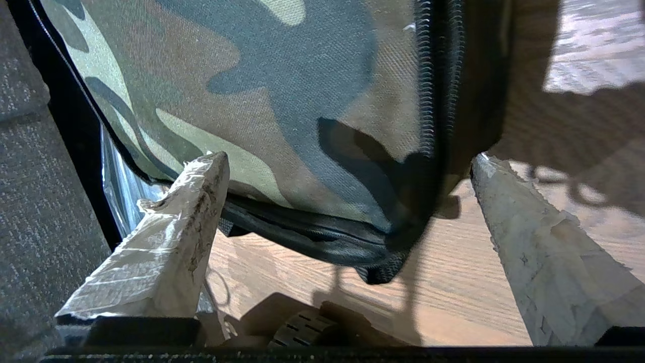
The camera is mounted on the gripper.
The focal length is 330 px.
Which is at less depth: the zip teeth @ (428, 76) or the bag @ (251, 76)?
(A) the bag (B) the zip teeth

(B) the zip teeth

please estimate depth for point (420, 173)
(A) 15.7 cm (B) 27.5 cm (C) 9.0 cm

(A) 15.7 cm

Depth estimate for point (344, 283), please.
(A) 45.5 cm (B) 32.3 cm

(A) 45.5 cm

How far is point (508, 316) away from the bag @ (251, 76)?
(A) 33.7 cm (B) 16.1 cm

(A) 33.7 cm

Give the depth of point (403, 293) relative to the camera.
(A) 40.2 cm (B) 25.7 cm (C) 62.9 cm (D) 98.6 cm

(A) 40.2 cm

